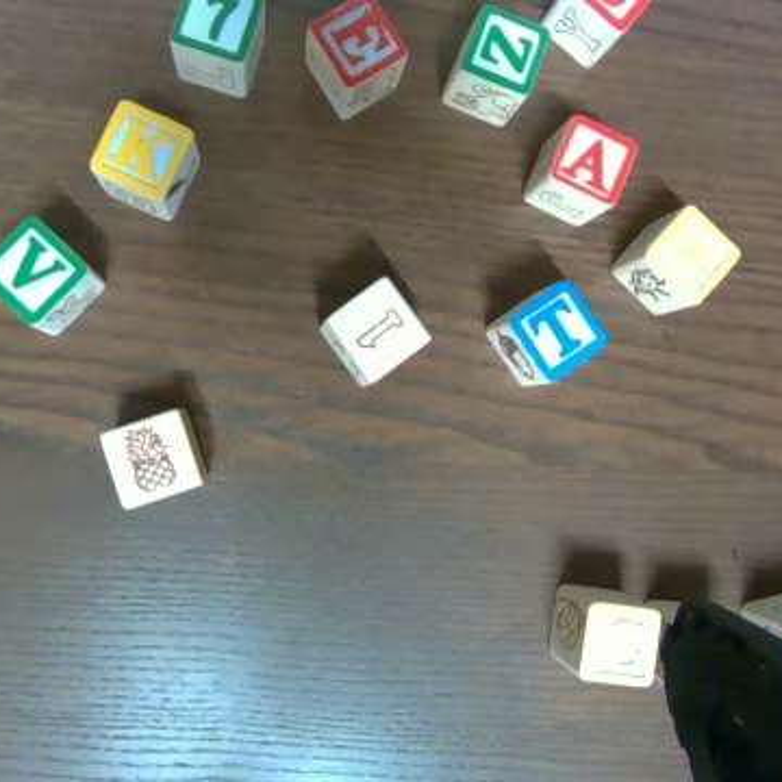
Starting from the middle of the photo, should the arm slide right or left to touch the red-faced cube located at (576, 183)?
right
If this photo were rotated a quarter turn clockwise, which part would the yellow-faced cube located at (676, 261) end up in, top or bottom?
bottom
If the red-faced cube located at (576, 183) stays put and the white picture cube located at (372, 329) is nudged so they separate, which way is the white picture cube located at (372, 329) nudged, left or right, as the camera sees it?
left
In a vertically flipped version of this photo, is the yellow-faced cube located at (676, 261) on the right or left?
right
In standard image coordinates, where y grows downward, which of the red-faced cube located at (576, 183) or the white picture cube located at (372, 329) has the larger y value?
the white picture cube
